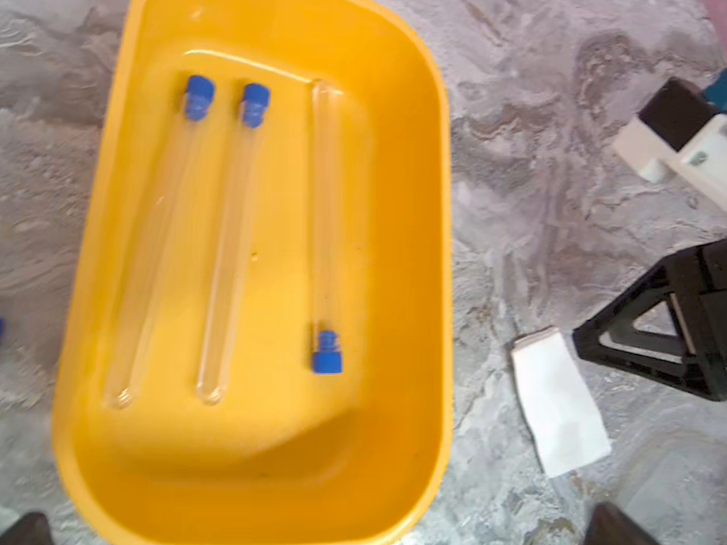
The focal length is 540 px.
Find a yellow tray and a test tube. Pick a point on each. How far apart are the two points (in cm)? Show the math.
Yellow tray: pixel (298, 471), depth ≈ 27.0 cm
Test tube: pixel (234, 230), depth ≈ 28.5 cm
Offset across the image ≈ 11.8 cm
Depth offset = 28.5 - 27.0 = 1.5 cm
Total distance = √(offset across the image² + depth offset²) = √(11.8² + 1.5²) = 11.9 cm
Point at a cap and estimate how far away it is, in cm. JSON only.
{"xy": [256, 97], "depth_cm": 29.8}
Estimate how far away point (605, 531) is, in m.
0.090
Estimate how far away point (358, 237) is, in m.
0.317
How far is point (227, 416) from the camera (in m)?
0.263
